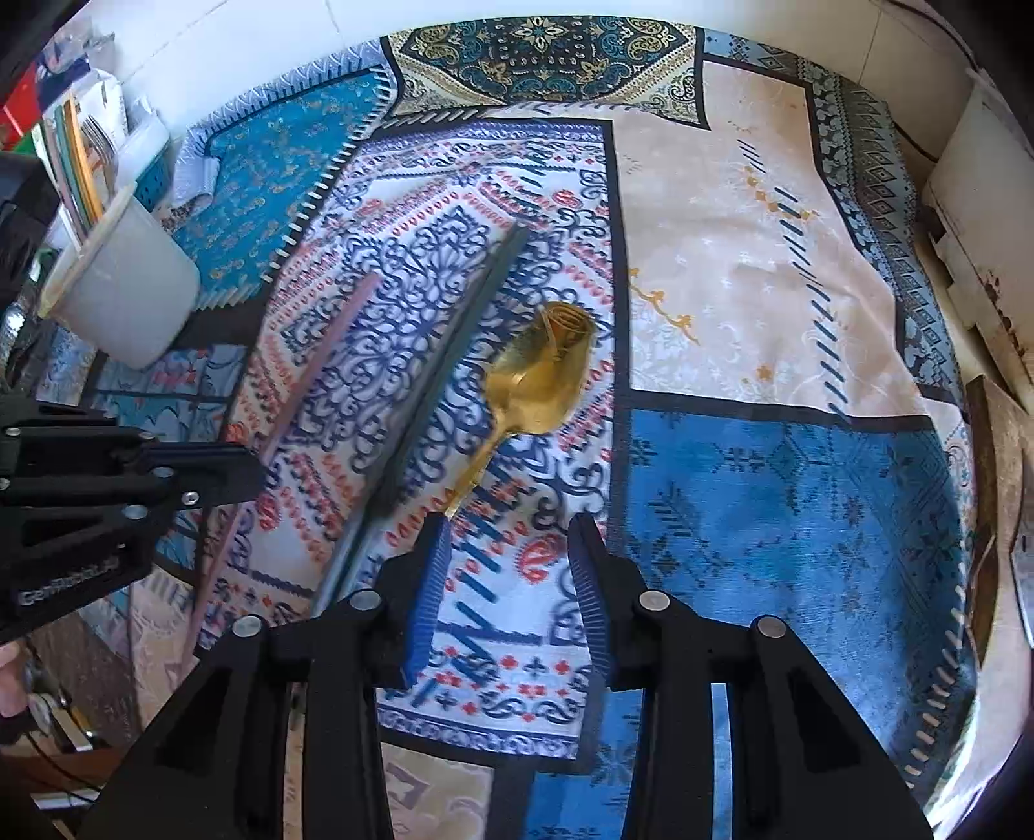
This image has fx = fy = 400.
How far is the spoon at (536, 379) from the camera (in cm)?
13.8
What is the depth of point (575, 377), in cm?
13.2
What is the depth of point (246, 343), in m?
0.17
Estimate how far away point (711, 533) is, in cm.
12.0
